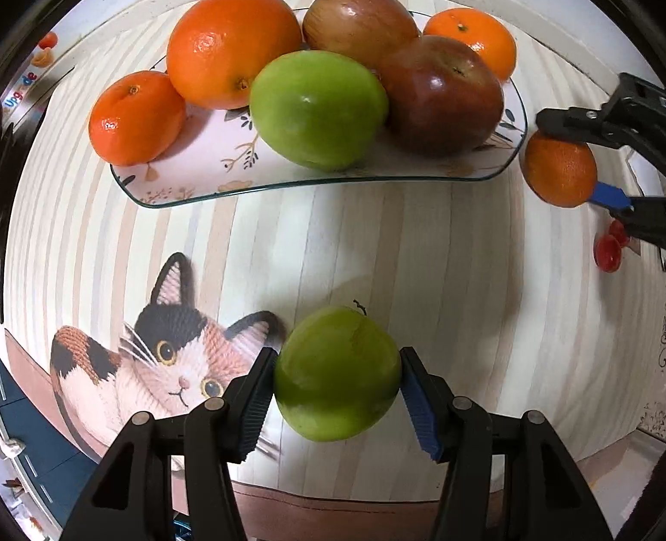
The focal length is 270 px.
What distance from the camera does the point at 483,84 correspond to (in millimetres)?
79

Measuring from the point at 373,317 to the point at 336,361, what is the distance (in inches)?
1.99

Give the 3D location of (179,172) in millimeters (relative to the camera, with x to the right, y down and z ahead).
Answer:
(-91, -59, 130)

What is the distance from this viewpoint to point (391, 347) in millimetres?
101

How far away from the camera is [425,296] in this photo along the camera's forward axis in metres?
0.136

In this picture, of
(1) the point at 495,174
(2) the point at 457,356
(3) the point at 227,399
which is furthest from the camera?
(2) the point at 457,356

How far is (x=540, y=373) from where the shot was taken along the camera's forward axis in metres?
0.130

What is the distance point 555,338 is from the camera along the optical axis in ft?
0.431

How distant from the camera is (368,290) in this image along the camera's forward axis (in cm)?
13.7

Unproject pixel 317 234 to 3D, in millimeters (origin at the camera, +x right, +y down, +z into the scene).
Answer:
(-8, -19, 139)

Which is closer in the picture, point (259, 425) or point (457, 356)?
point (259, 425)

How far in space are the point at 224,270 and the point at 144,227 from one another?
0.236 ft

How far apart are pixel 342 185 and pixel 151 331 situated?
0.150 metres

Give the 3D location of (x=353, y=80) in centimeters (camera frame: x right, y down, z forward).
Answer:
(0.8, -7.4, 8.3)

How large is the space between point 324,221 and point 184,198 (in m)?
0.076

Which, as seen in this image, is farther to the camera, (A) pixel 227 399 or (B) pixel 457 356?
(B) pixel 457 356

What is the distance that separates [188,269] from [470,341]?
0.558 ft

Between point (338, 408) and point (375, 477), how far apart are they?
9.6 centimetres

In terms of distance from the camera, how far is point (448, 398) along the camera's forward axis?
74 millimetres

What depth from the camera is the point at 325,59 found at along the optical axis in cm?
8.0

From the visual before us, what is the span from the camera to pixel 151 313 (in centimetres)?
13.9

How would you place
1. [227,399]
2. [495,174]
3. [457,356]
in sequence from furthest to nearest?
1. [457,356]
2. [495,174]
3. [227,399]
